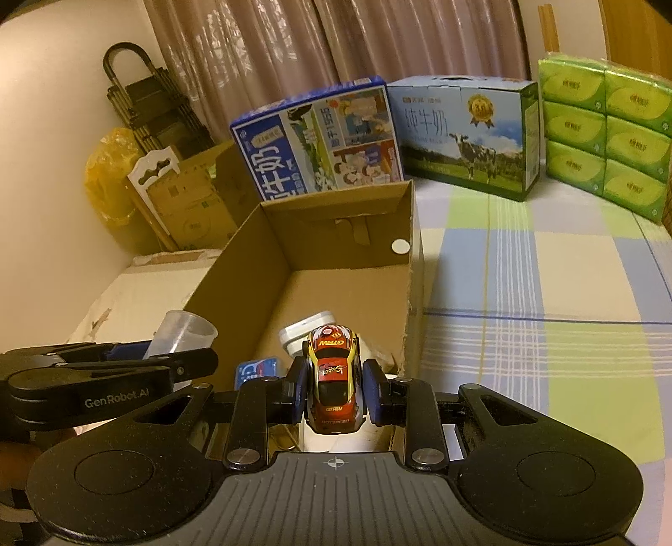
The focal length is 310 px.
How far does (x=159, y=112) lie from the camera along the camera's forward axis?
55.86 inches

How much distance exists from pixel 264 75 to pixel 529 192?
1470mm

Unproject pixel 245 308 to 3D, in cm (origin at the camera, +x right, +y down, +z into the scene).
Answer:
(-11.1, 2.3, 38.2)

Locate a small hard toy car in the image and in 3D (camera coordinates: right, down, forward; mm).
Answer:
(334, 378), at (0, 36, 125)

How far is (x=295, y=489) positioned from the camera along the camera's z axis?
0.159ft

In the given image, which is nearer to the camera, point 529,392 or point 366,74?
point 529,392

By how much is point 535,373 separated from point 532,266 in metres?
0.166

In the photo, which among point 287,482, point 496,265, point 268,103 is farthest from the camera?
point 268,103

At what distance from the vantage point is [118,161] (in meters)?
1.122

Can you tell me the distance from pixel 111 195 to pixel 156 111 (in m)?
0.642

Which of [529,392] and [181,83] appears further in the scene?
[181,83]

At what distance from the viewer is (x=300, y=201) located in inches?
15.64

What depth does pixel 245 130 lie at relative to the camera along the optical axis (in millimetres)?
487

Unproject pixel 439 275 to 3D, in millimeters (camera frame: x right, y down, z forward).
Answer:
(142, -20, 407)

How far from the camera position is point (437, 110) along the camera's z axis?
1.528 feet

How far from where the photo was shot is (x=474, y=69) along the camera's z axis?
1011 millimetres

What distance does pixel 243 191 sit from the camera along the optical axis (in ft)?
4.018

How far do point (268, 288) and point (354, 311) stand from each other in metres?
0.126
